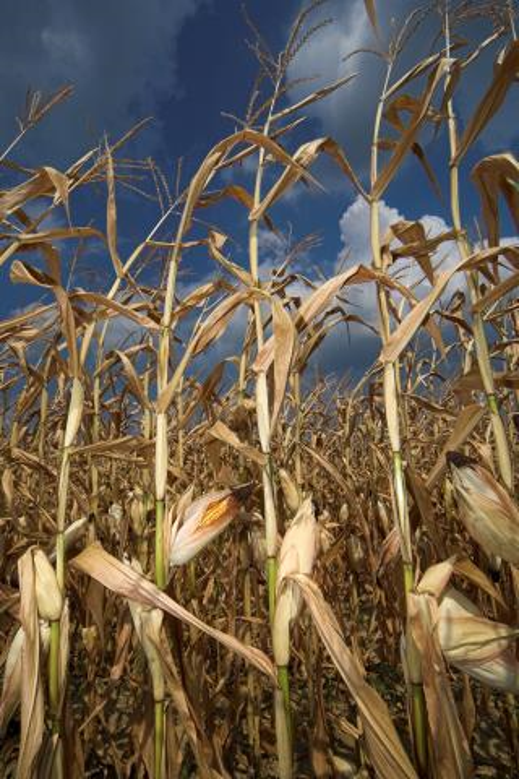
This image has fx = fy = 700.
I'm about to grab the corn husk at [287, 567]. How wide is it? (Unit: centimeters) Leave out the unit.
5.1

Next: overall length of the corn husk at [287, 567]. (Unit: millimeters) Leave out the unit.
274

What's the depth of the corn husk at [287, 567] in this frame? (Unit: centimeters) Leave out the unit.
113.6

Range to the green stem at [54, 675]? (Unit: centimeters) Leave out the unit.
115.2

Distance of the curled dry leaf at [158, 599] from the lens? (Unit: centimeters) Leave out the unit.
111.7

